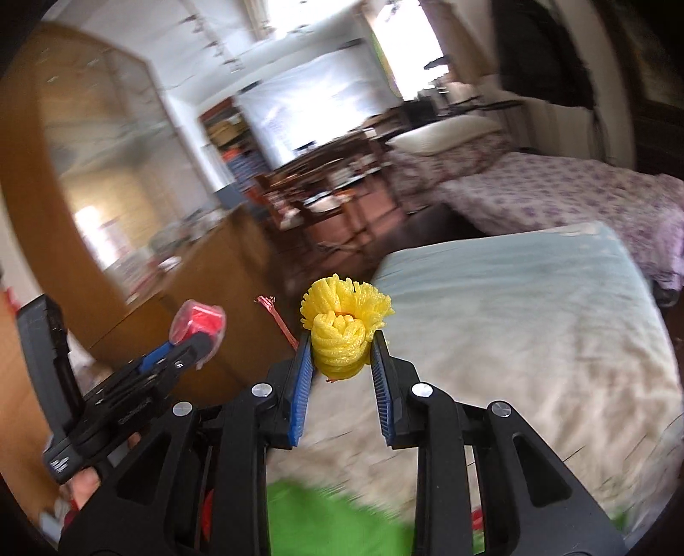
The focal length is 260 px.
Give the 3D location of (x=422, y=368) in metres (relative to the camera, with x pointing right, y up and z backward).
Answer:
(0.095, -0.113, -0.293)

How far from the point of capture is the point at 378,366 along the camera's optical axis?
0.323 feet

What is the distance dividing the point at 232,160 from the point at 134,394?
12.885 feet

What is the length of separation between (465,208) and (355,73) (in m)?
3.007

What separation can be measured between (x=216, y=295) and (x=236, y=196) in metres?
2.202

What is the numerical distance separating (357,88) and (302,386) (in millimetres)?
3775

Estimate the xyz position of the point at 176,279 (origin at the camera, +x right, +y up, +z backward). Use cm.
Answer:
(-47.2, -1.5, -64.2)

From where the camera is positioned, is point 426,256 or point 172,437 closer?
point 172,437

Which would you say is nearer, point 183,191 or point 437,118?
point 183,191

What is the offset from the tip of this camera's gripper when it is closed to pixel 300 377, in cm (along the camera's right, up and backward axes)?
(-1.7, -0.1, 3.9)

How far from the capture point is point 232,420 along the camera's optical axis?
0.211ft

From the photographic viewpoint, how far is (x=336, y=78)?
282.6cm

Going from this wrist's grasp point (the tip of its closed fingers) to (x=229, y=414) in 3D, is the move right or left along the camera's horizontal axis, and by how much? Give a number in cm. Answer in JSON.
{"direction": "left", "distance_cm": 3.6}

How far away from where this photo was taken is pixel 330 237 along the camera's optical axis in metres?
2.353

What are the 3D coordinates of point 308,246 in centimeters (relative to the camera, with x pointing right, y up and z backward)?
(-30.5, 23.9, -228.4)

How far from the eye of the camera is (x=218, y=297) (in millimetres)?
837

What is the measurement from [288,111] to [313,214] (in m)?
2.418

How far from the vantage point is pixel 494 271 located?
361 mm

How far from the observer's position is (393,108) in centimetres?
304.1

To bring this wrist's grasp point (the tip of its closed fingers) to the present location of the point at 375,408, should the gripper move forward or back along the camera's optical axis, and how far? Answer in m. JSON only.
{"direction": "forward", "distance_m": 0.143}

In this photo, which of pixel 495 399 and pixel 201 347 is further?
pixel 495 399

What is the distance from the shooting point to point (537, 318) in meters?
0.258

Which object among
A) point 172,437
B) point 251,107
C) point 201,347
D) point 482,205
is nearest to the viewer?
point 172,437

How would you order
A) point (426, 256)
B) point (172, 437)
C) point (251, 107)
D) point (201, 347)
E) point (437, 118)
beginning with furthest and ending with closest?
point (251, 107) > point (437, 118) > point (426, 256) > point (201, 347) > point (172, 437)

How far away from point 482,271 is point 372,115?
3414 mm

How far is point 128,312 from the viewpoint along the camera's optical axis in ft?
1.817

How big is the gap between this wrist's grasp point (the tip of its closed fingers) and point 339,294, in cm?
2.7
